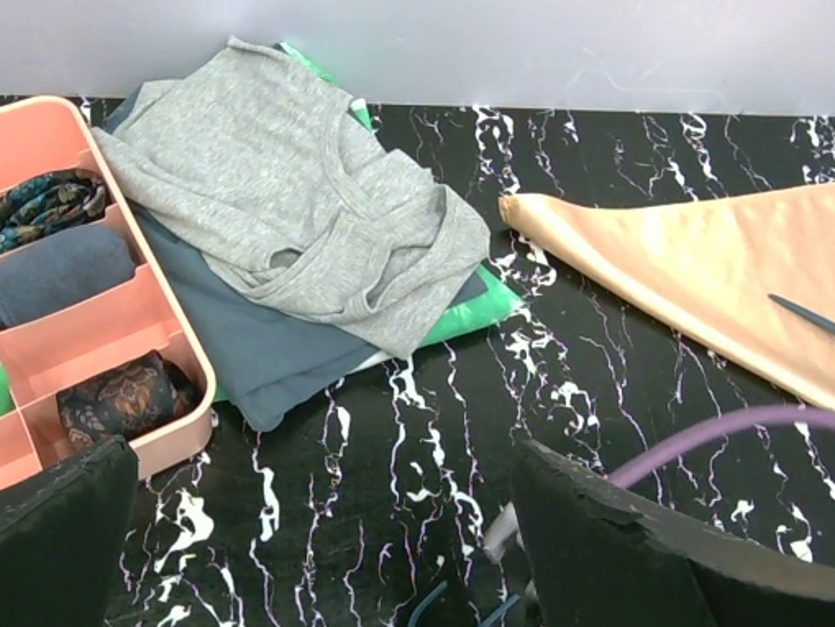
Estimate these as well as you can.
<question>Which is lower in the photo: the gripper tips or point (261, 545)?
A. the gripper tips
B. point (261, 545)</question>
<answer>B</answer>
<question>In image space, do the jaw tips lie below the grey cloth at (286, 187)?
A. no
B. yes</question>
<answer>B</answer>
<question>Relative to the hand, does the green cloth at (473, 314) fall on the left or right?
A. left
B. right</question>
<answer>B</answer>
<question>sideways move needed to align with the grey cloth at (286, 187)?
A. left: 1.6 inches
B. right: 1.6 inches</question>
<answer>A</answer>
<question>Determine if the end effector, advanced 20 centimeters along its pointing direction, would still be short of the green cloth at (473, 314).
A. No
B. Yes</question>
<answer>B</answer>
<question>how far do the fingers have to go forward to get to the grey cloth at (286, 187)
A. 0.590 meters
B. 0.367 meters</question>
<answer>B</answer>
